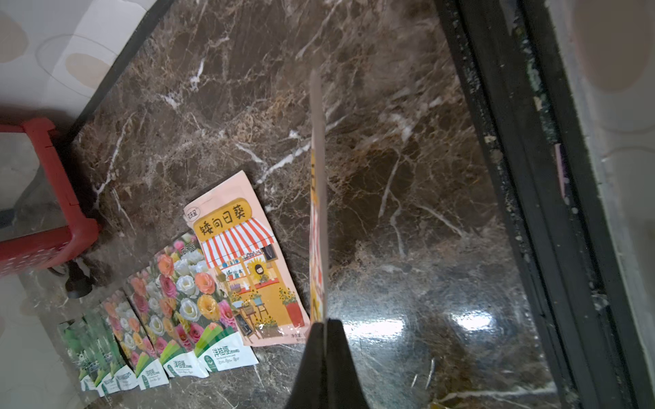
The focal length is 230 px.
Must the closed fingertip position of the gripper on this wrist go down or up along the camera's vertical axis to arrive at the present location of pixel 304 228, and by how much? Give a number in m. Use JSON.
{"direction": "up", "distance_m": 0.029}

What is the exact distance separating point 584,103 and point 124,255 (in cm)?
55.1

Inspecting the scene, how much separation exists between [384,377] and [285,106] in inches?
9.49

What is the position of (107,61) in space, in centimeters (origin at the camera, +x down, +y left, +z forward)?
(-17.1, 28.3, 29.6)

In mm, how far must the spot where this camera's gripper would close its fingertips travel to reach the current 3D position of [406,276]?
105

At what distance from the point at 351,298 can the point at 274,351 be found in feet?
0.429

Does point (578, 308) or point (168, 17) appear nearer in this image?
point (578, 308)

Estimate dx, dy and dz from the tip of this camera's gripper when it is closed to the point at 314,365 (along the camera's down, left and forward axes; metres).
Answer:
(-0.005, 0.004, -0.026)

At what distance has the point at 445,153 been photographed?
0.149 meters

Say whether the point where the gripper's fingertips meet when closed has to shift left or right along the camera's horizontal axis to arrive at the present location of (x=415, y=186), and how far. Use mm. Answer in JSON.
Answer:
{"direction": "right", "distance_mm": 62}

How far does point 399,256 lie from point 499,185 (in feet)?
0.260

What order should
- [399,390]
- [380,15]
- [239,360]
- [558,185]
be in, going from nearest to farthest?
[380,15] → [558,185] → [399,390] → [239,360]

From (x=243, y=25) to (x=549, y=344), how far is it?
31.4cm

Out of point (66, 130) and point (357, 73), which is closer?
point (357, 73)

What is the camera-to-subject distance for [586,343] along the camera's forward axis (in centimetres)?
16.7

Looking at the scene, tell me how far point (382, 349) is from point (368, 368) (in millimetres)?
28

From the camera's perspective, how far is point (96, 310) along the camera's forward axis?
45.5 centimetres

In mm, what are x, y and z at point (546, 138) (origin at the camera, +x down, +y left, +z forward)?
(-43, -158, 165)

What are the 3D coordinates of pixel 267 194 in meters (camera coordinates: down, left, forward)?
(-0.008, 0.055, 0.217)

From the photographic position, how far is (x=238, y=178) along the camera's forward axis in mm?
224

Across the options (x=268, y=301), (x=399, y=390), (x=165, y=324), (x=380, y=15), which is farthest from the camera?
(x=165, y=324)

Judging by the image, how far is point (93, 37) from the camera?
0.890 feet

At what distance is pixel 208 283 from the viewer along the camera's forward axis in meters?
0.286

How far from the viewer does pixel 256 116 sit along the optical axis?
203 mm

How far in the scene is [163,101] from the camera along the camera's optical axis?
24.7 cm

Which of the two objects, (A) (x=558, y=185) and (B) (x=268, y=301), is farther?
(B) (x=268, y=301)

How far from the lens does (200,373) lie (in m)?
0.341
